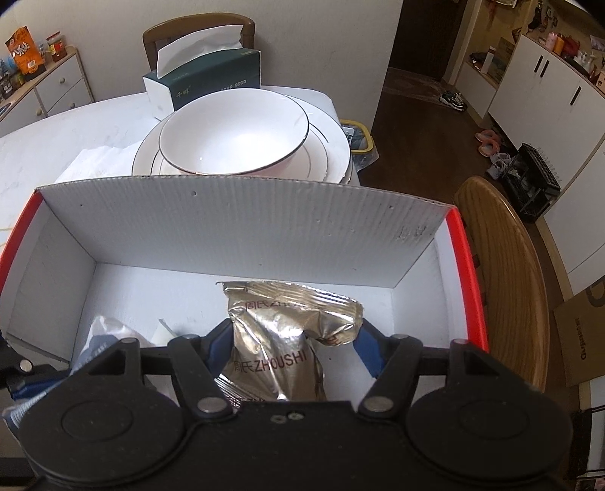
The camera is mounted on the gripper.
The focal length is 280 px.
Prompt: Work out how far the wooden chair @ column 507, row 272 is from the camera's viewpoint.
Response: The wooden chair @ column 507, row 272 sits about 244 mm away.

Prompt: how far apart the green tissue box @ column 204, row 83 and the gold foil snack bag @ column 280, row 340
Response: It comes to 326 mm.

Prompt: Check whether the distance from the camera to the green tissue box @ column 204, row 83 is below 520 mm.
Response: yes

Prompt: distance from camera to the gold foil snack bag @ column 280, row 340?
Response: Roughly 127 mm.

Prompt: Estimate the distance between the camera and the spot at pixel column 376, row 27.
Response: 735 mm or so.

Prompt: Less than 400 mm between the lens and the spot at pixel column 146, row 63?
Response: no

